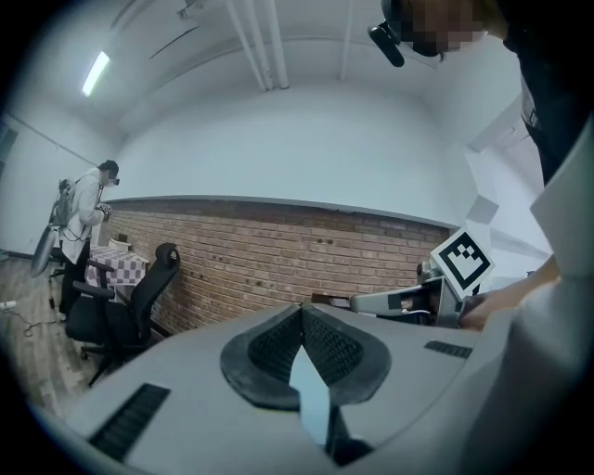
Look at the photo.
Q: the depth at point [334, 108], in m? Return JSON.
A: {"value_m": 0.968}
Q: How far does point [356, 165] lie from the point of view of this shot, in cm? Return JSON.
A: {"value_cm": 86.7}
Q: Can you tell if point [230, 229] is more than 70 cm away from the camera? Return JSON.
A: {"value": true}
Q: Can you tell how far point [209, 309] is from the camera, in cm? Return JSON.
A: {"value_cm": 92.2}
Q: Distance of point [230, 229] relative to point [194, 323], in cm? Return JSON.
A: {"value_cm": 88.4}
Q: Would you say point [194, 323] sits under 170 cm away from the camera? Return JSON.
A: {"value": true}
